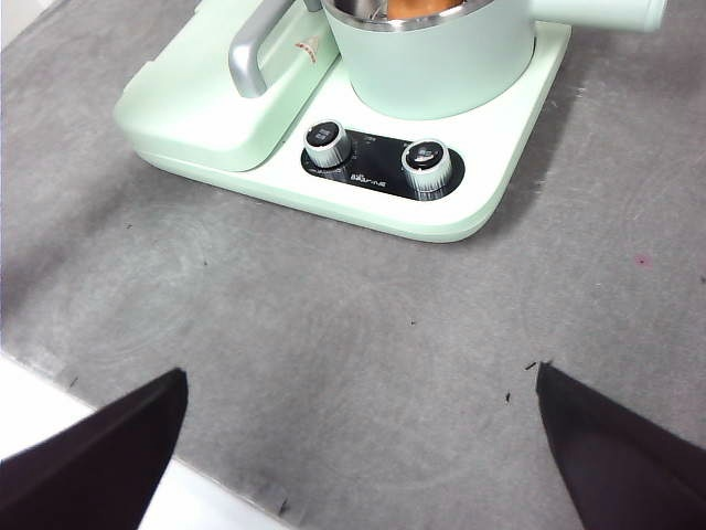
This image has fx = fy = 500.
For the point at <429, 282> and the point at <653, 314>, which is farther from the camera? The point at <429, 282>.
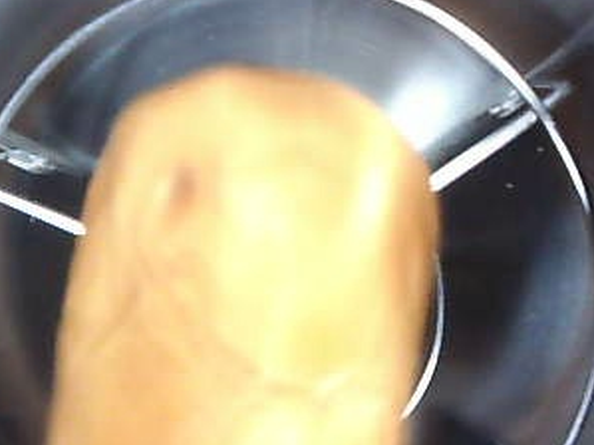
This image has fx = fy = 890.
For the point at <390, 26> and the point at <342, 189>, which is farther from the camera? The point at <390, 26>.
